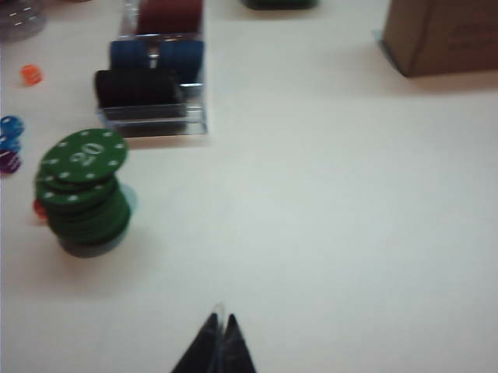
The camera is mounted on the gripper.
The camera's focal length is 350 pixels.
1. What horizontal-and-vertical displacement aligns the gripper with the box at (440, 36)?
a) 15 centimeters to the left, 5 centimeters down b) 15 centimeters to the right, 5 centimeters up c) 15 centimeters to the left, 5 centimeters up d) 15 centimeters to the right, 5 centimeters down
b
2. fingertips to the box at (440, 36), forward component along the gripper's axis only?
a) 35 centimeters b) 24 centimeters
b
